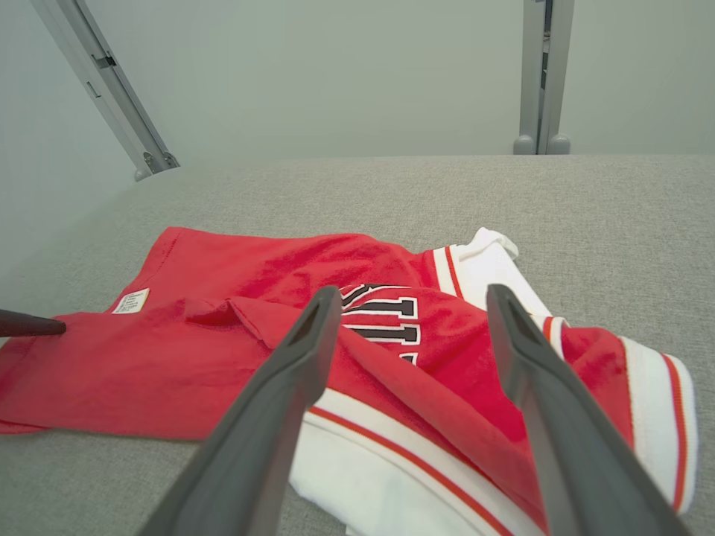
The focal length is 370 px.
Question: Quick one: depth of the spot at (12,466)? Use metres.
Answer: 0.26

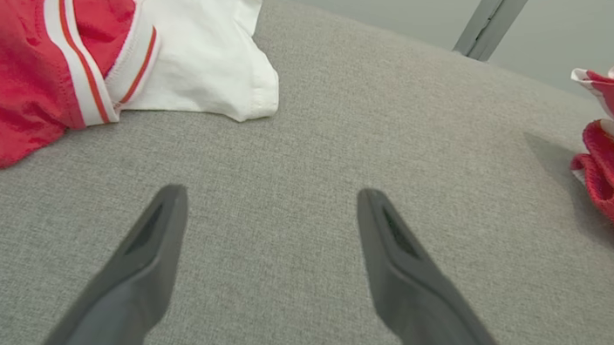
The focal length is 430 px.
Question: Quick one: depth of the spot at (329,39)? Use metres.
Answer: 0.41

